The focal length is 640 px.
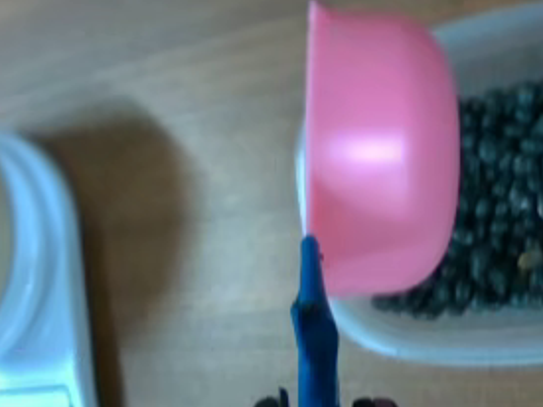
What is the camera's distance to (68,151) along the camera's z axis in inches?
15.91

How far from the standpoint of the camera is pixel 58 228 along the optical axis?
1.230ft

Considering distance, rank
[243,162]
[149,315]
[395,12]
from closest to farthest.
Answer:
[395,12] < [243,162] < [149,315]

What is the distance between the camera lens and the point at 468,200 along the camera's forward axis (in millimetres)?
260

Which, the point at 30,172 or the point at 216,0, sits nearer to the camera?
the point at 216,0

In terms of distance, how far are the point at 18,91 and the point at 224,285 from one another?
0.195m

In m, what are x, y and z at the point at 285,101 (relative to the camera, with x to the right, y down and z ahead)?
(0.008, -0.053, 0.335)

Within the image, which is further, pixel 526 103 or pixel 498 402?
pixel 498 402

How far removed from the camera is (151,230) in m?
0.372

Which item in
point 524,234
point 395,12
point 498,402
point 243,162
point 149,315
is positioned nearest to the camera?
point 524,234

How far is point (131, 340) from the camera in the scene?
14.80 inches

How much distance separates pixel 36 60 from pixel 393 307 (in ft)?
0.958

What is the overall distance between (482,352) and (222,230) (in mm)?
171

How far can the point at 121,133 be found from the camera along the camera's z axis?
385mm

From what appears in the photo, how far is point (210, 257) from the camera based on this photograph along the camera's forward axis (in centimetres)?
35.3

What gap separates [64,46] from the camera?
409 millimetres

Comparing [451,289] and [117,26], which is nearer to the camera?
[451,289]

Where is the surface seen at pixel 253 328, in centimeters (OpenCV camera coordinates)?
(-0.9, 6.6, 33.9)

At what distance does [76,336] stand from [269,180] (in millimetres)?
142

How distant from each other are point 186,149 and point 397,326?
174 millimetres

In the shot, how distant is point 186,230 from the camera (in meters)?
0.361

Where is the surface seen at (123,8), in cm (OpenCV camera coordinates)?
(-8.7, -11.6, 38.8)
